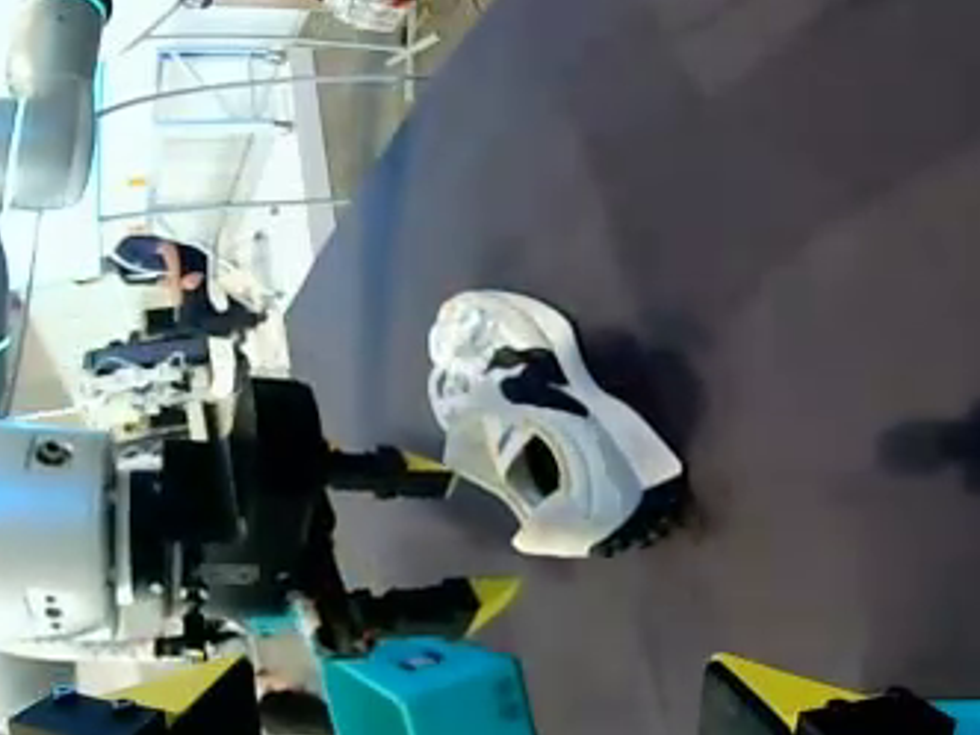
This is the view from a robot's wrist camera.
The shoe at (588, 482) appears at a camera distance of 0.403 m.
The shoe at (588, 482) measures 0.123 m across.
